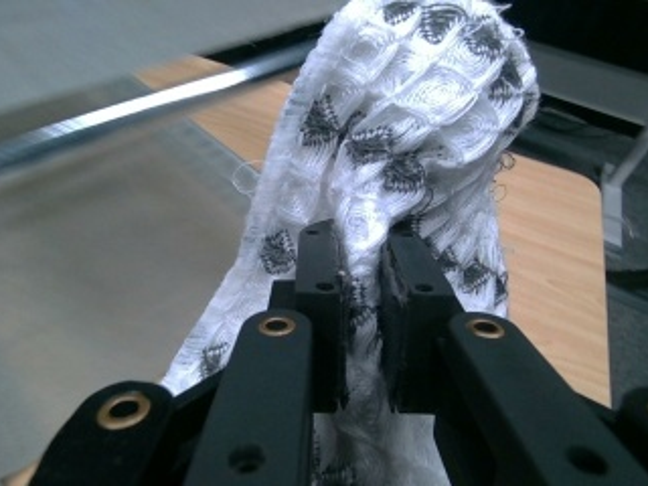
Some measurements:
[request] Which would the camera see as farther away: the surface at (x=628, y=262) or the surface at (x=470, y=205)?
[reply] surface at (x=628, y=262)
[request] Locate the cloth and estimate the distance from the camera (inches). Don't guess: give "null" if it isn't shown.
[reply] (x=408, y=132), 4.1 inches
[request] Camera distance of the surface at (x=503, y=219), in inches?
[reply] 15.8
